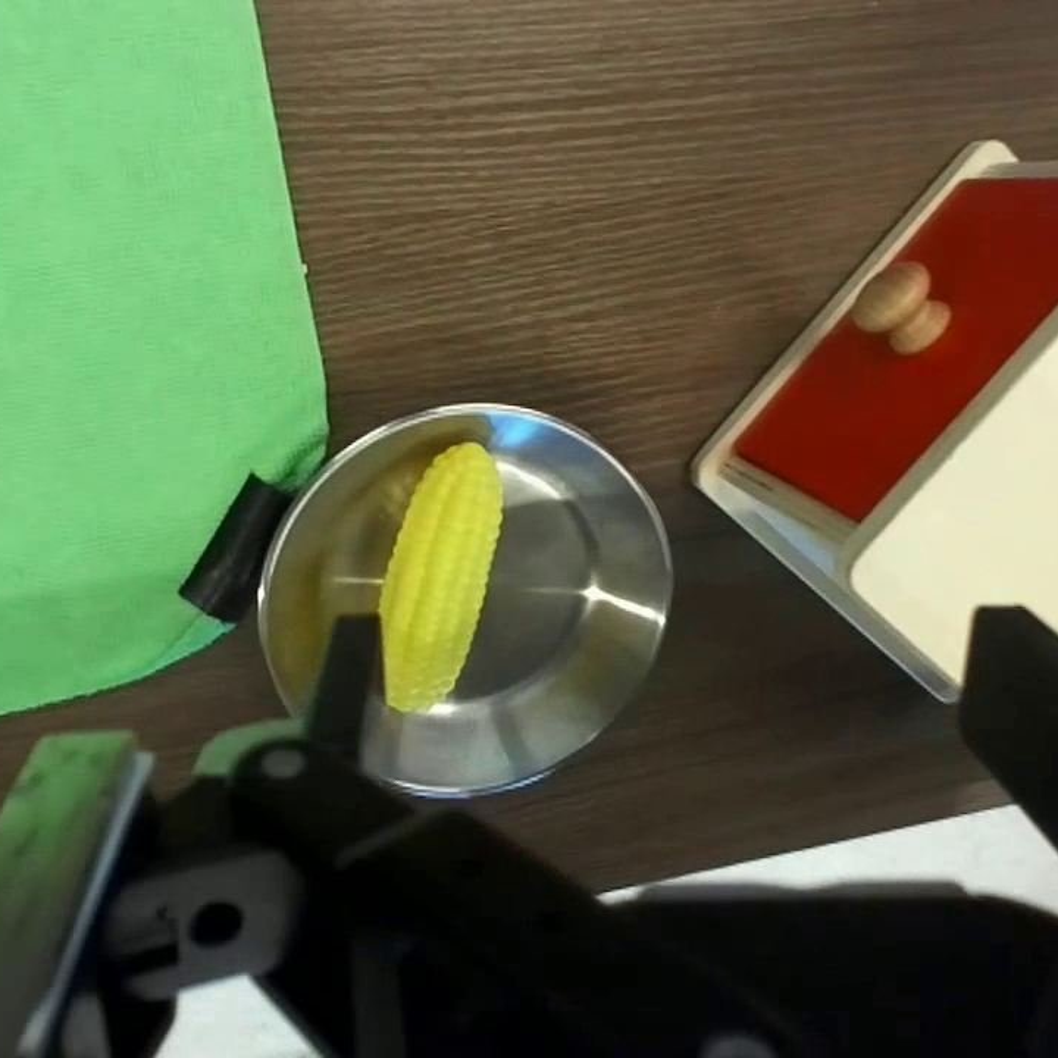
[INFO] the ridged yellow corn cob at column 428, row 597 long side (centimetres): 8.6
[INFO] true width of the ridged yellow corn cob at column 428, row 597 (centimetres): 3.2
[INFO] the ridged yellow corn cob at column 428, row 597 camera range (centimetres): 32.8
